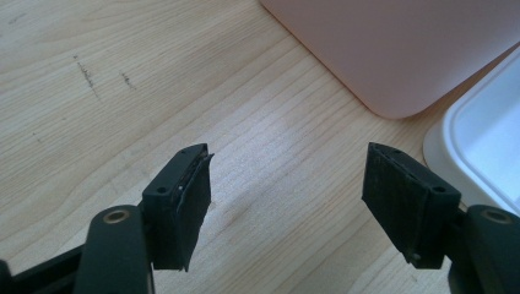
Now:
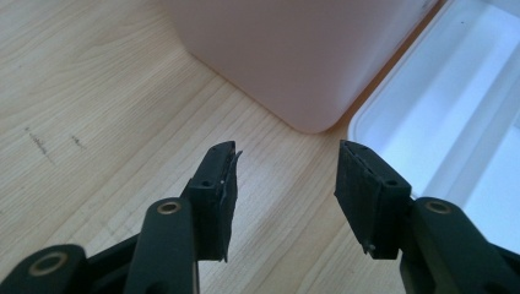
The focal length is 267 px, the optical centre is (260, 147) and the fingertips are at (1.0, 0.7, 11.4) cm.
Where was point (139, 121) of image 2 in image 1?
[196, 71]
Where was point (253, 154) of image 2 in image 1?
[319, 130]
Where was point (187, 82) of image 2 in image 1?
[254, 37]
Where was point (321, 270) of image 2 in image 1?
[381, 270]
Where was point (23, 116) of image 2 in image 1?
[73, 43]
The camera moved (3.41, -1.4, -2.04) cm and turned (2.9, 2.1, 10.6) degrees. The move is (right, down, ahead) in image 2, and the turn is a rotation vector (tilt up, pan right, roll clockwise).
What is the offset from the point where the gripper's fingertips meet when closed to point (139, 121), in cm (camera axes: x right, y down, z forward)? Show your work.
In image 1: (196, 71)
Lens distortion: small
Without the rotation = (196, 71) rotated by (-2.9, -2.1, -10.6) degrees = (175, 99)
Parallax in x = 175 - 139 = 36 px
Pixels from centre = 175 - 260 = -85 px
Depth = (focal length * move right - pixels from centre * move ahead) / parallax = (267 * 3.41 - (-85) * (-2.04)) / 36 = (910.47 - 173.4) / 36 = 737.07 / 36 = 20.5 cm
Right of the camera = (x - centre x) * depth / focal length = (139 - 260) * 20.5 / 267 = -9.3 cm
Down from the camera = (y - centre y) * depth / focal length = (121 - 147) * 20.5 / 267 = -2.0 cm
From the fingertips = (right, down, depth) - fingertips = (-9.3, -2.0, 20.5) - (1.0, 0.7, 11.4) = (-10.3, -2.7, 9.1) cm
Between the fingers? no
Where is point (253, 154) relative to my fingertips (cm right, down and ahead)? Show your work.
In image 1: (319, 130)
Lens distortion: small
Without the rotation = (319, 130) rotated by (-2.9, -2.1, -10.6) degrees = (306, 134)
Parallax in x = 306 - 253 = 53 px
Pixels from centre = 306 - 260 = 46 px
Depth = (focal length * move right - pixels from centre * move ahead) / parallax = (267 * 3.41 - 46 * (-2.04)) / 53 = (910.47 - (-93.84)) / 53 = 1004.31 / 53 = 18.9 cm
Right of the camera = (x - centre x) * depth / focal length = (253 - 260) * 18.9 / 267 = -0.5 cm
Down from the camera = (y - centre y) * depth / focal length = (154 - 147) * 18.9 / 267 = 0.5 cm
From the fingertips = (right, down, depth) - fingertips = (-0.5, 0.5, 18.9) - (1.0, 0.7, 11.4) = (-1.5, -0.2, 7.5) cm
Between the fingers? no
